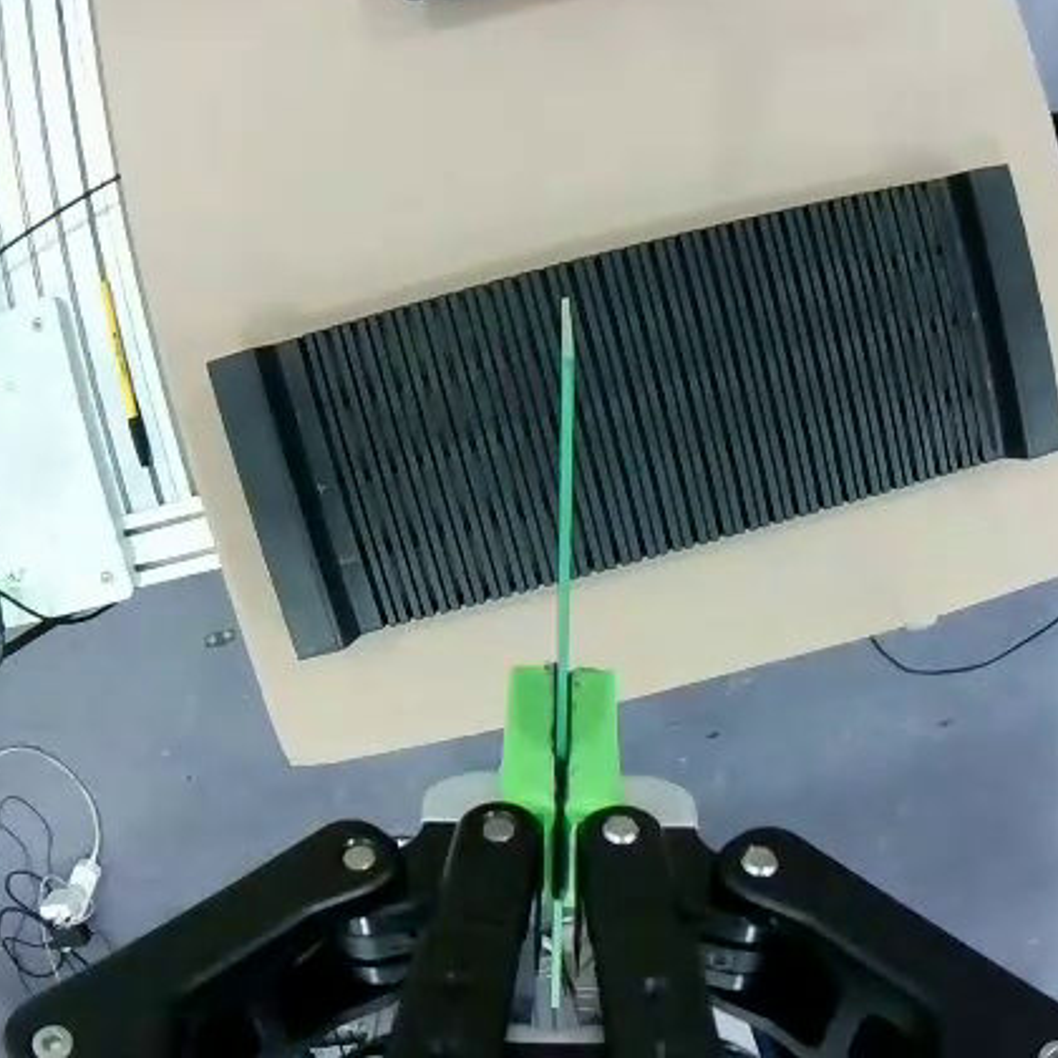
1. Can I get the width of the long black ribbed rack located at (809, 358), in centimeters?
About 17.4 centimeters
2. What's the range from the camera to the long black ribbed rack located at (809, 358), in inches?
About 20.0 inches
